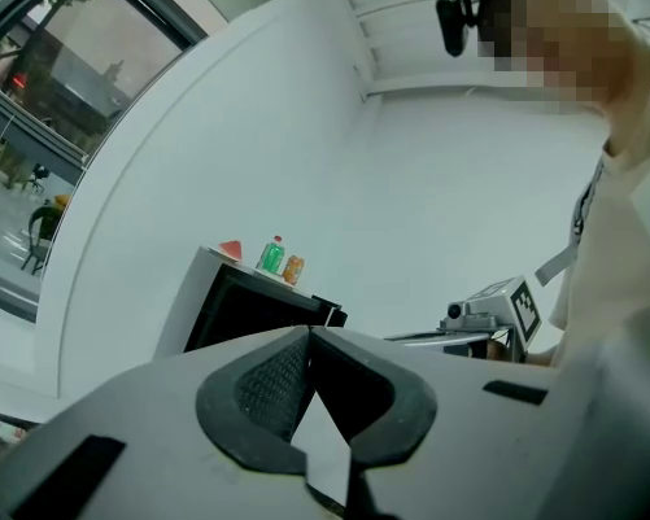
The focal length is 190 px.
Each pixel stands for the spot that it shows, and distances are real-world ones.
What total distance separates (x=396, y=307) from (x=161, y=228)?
3.205 feet

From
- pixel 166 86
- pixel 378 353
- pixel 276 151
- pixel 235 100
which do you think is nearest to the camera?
pixel 378 353

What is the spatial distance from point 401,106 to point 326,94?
68.3cm

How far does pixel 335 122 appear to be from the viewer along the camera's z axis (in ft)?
3.55

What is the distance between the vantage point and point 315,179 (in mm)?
1052

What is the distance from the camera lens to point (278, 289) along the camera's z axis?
48.1cm

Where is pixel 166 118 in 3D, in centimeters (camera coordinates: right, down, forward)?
(-49.6, -43.7, 40.1)

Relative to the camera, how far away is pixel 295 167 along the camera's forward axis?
909 mm

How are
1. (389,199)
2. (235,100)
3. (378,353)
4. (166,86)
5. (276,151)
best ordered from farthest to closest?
(389,199)
(276,151)
(235,100)
(166,86)
(378,353)

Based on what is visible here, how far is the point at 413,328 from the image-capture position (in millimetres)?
822

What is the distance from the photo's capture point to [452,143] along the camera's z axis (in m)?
0.98

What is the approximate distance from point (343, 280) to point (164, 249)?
80.3 cm

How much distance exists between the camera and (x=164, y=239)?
514mm

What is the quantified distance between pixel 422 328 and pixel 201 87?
4.214 ft

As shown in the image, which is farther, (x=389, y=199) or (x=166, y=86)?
(x=389, y=199)

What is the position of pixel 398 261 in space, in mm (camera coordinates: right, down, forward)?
(358, 11, 932)

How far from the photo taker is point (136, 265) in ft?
1.51

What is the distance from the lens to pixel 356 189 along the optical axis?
1.15 meters

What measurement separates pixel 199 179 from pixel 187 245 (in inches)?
9.34

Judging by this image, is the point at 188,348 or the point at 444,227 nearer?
the point at 188,348

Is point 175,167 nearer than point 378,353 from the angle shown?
No

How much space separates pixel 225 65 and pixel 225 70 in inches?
0.92

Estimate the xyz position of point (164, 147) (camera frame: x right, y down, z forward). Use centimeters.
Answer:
(-50.2, -34.4, 43.0)
